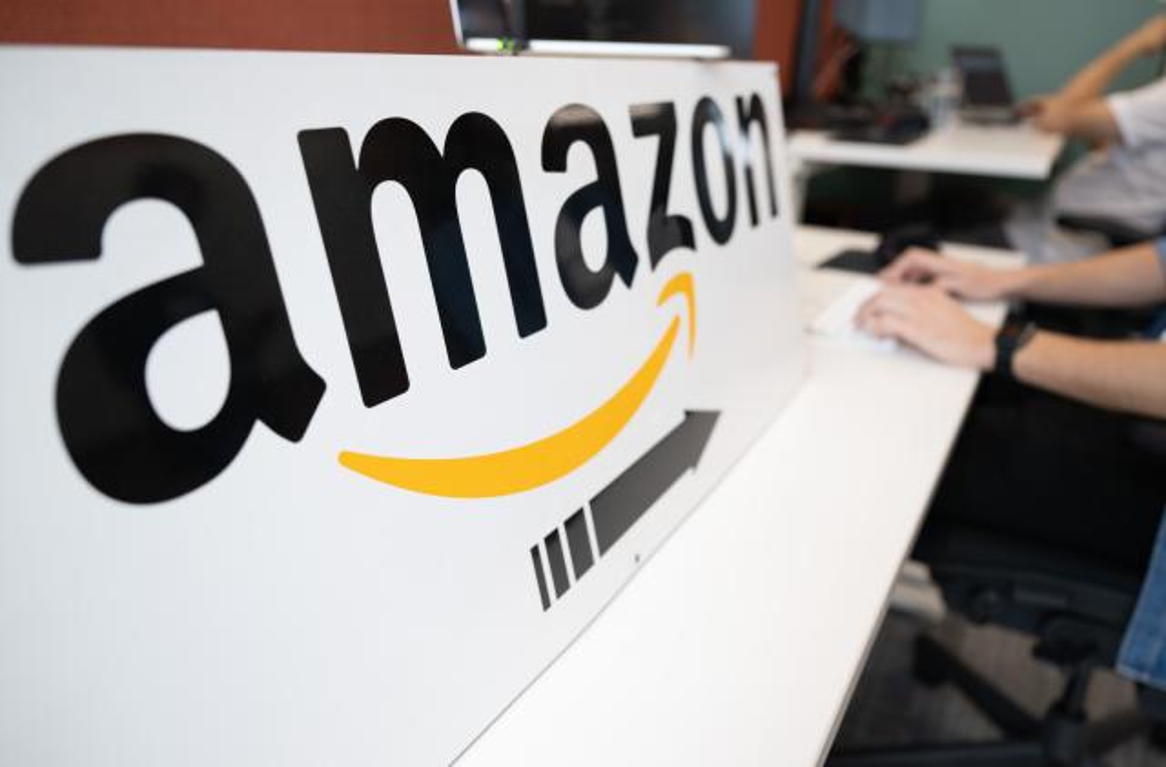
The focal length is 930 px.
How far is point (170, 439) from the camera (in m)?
0.457
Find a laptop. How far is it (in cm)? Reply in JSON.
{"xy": [984, 86], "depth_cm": 269.3}
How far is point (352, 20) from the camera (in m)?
0.929
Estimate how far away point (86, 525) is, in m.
0.434
